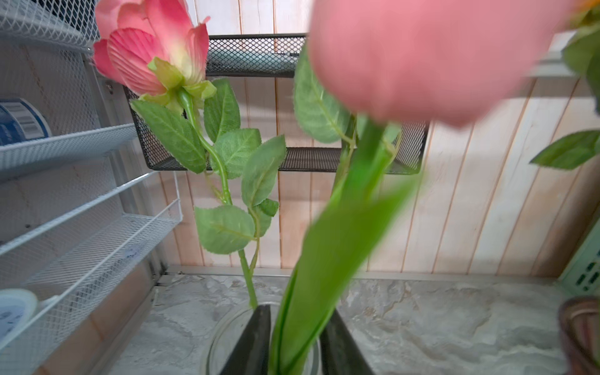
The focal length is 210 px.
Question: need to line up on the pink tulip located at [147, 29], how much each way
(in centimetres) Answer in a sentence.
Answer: You point straight at the pink tulip located at [147, 29] after moving 9cm to the left and 11cm up.

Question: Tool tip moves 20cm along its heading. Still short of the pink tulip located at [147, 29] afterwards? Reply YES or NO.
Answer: NO

